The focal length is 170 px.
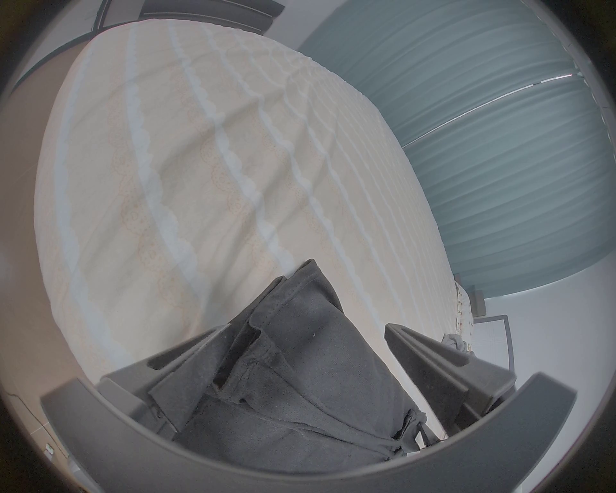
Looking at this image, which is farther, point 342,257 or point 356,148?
point 356,148

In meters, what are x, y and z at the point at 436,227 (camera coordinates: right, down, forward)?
(0.888, -0.135, 0.967)

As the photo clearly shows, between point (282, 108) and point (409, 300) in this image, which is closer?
point (282, 108)

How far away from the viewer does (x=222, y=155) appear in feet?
0.431

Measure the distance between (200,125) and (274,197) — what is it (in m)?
0.104

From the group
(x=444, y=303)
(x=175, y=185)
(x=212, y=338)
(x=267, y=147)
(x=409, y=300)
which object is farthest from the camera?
(x=444, y=303)

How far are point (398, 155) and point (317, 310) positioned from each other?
3.034 feet

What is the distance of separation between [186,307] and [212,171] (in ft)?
0.356

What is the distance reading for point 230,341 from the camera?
0.294 feet

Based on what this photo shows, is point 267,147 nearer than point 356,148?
Yes

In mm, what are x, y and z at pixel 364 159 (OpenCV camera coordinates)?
(136, -207, 356)

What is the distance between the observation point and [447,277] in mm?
822

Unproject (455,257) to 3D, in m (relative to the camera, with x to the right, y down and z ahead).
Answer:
(1.417, 0.105, 1.268)

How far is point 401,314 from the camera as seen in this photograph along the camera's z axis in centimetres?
28.1

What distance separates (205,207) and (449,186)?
1.663m

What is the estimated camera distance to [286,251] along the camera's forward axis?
0.154 metres

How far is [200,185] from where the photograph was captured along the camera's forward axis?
0.375 feet

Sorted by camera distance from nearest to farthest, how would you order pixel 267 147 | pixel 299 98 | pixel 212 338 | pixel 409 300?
pixel 212 338
pixel 267 147
pixel 299 98
pixel 409 300

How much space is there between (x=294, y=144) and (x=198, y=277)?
0.192 meters

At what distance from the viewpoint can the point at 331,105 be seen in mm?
338

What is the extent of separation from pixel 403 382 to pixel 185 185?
0.446 metres

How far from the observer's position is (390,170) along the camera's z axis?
1.601 feet

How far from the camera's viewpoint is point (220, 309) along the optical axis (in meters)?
0.105
